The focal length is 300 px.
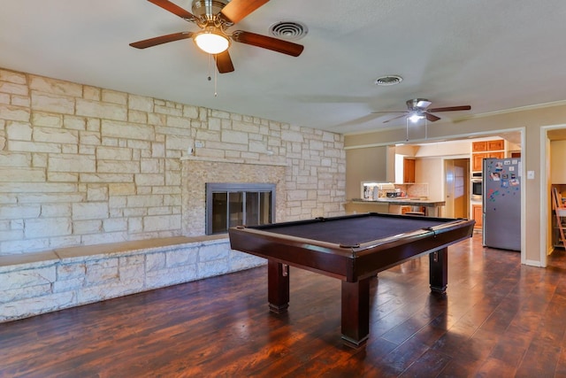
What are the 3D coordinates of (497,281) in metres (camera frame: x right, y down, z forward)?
(2.57, 1.11, 3.63)

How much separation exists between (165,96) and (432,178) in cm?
717

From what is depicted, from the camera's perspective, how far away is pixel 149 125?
3.87m

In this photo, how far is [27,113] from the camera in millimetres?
3105

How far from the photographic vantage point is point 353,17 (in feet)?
6.60

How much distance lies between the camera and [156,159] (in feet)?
12.9

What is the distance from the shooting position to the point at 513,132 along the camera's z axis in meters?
4.52

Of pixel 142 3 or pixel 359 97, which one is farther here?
pixel 359 97

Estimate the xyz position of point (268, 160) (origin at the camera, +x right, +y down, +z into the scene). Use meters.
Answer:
(-0.25, -0.48, 5.11)

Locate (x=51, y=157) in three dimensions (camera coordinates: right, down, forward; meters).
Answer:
(-2.47, -0.34, 3.23)

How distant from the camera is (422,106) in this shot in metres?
3.80

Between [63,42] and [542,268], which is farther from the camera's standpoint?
[542,268]

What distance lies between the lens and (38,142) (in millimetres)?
3164

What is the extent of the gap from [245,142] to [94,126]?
207 centimetres

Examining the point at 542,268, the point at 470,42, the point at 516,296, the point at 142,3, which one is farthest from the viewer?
the point at 542,268

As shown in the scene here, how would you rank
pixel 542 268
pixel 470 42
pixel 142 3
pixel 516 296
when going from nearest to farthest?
pixel 142 3, pixel 470 42, pixel 516 296, pixel 542 268

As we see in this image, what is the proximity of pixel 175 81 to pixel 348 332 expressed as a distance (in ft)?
9.71

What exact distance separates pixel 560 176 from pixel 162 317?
6807mm

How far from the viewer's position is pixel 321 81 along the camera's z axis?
326 cm

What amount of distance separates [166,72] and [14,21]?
3.81ft

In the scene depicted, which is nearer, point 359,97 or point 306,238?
point 306,238

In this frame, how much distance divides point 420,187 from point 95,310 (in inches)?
317

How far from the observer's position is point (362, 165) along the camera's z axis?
630 centimetres
